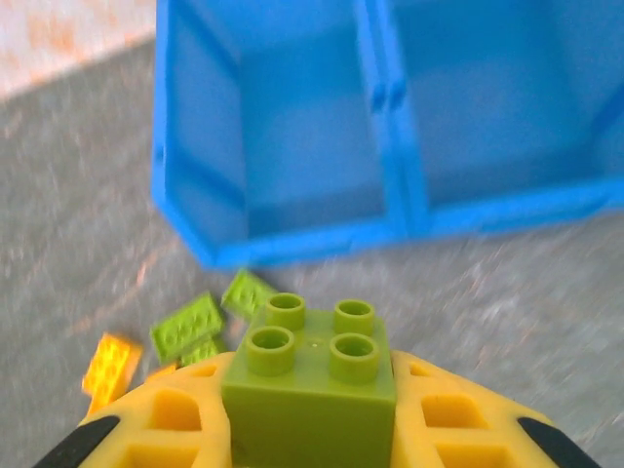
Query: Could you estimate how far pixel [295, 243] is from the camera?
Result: Estimated at 26.5 cm.
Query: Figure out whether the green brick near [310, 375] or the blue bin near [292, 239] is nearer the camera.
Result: The green brick, it seems.
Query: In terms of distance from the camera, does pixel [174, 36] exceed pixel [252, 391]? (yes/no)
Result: Yes
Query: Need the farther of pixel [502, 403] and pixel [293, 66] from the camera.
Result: My answer is pixel [293, 66].
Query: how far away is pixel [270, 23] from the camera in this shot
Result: Its depth is about 34.9 cm.
